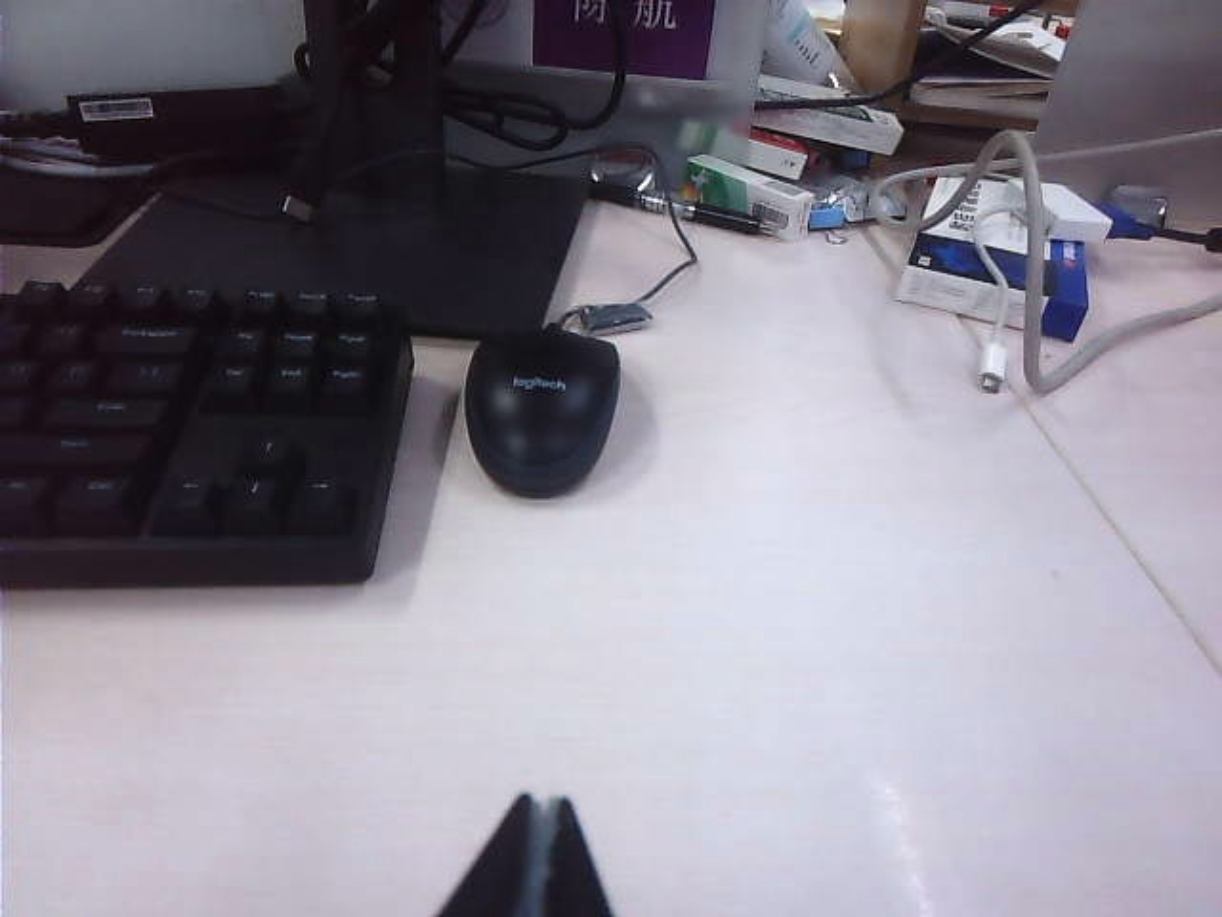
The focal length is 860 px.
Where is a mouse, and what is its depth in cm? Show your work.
Position in the image: (543, 407)
Opposite edges: (464, 392), (612, 429)
Span in pixels = sqrt((612 - 464)**2 + (429 - 392)**2) = 153 px
Real span ~ 6.0 cm
Depth = focal length * real span / span in pixels = 860 * 6.0 / 153 = 33.7 cm
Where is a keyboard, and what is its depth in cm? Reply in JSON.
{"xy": [184, 430], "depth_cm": 29.9}
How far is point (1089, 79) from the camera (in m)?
0.582
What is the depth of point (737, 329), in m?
0.456
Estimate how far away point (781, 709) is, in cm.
26.2
